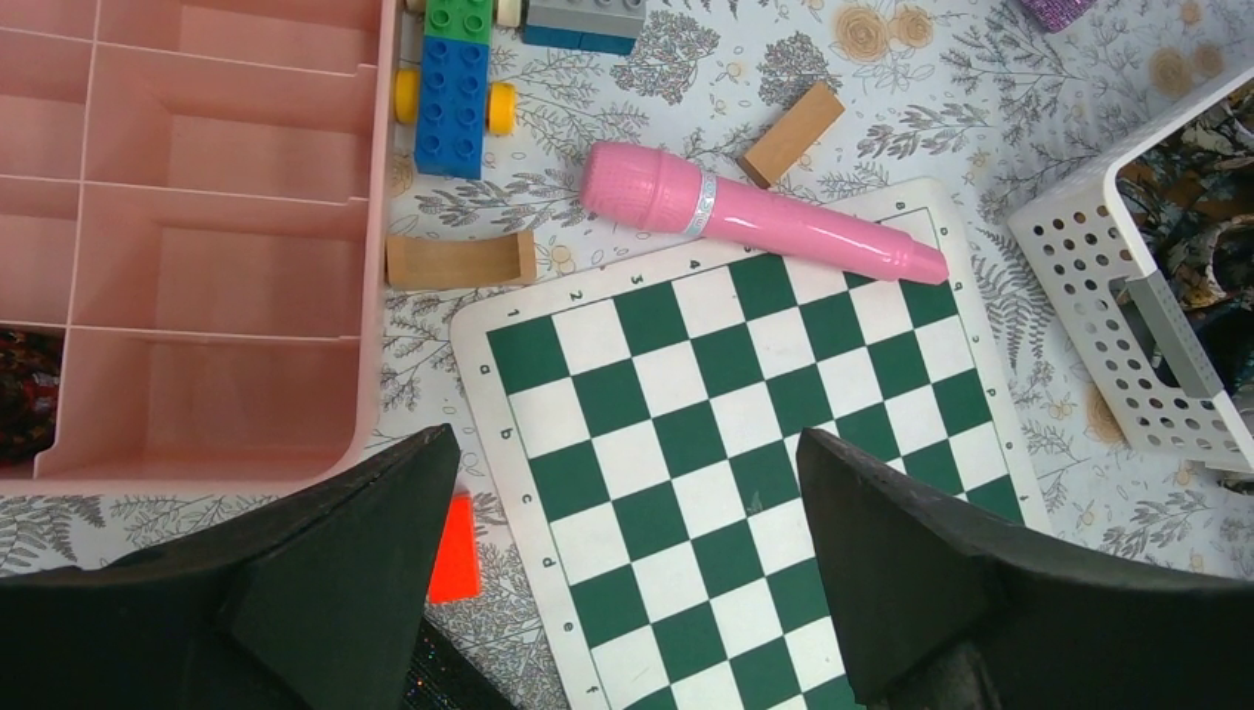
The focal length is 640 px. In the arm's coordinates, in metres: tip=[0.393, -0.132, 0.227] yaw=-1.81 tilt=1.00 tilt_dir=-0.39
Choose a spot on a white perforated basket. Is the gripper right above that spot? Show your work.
White perforated basket: pixel (1072, 228)
Where the gripper would land: (537, 436)
Offset right in the picture ≈ 0.315 m
Offset up in the picture ≈ 0.126 m
Picture right, in the arm's axes = (cos(yaw), sin(yaw)) = (cos(-1.81), sin(-1.81)) = (-0.237, -0.972)
Picture up, in the arm's axes = (-sin(yaw), cos(yaw)) = (0.972, -0.237)
Move = offset right × picture right + offset up × picture up = 0.315 × (-0.237, -0.972) + 0.126 × (0.972, -0.237) = (0.048, -0.336) m
New position = tip + move = (0.393, -0.132) + (0.048, -0.336) = (0.441, -0.468) m
Distance to move = √(0.048² + (-0.336)²) = 0.339 m
Lined up (within 0.02 m)? 0.339 ≥ 0.02, so no
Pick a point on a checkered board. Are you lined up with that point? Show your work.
Checkered board: pixel (655, 369)
Where the gripper would land: (537, 436)
Offset right in the picture ≈ 0.068 m
Offset up in the picture ≈ 0.039 m
Picture right, in the arm's axes = (cos(yaw), sin(yaw)) = (cos(-1.81), sin(-1.81)) = (-0.237, -0.972)
Picture up, in the arm's axes = (-sin(yaw), cos(yaw)) = (0.972, -0.237)
Move = offset right × picture right + offset up × picture up = 0.068 × (-0.237, -0.972) + 0.039 × (0.972, -0.237) = (0.022, -0.075) m
New position = tip + move = (0.393, -0.132) + (0.022, -0.075) = (0.415, -0.207) m
Distance to move = √(0.022² + (-0.075)²) = 0.078 m
Lined up (within 0.02 m)? 0.078 ≥ 0.02, so no
